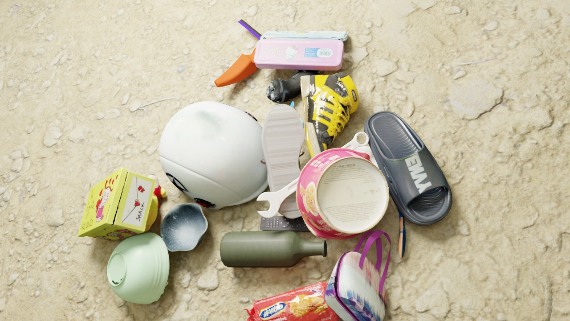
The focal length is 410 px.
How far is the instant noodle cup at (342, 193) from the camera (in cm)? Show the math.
Endpoints: (296, 193), (389, 193)
Actual size ≈ 17.2 cm
Size in the image = 389 - 296 = 93 px
Distance = focal length * actual size / size in the image = 410 * 17.2 / 93 = 75.8 cm
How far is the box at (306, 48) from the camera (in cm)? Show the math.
Endpoints: (255, 50), (343, 50)
Actual size ≈ 21.5 cm
Size in the image = 343 - 255 = 88 px
Distance = focal length * actual size / size in the image = 410 * 21.5 / 88 = 100.2 cm
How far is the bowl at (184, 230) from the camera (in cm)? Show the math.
Endpoints: (184, 203), (184, 251)
Actual size ≈ 10.4 cm
Size in the image = 251 - 203 = 48 px
Distance = focal length * actual size / size in the image = 410 * 10.4 / 48 = 88.8 cm
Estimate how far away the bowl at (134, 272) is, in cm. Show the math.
Endpoints: (143, 233), (143, 304)
Actual size ≈ 14.8 cm
Size in the image = 304 - 233 = 71 px
Distance = focal length * actual size / size in the image = 410 * 14.8 / 71 = 85.5 cm
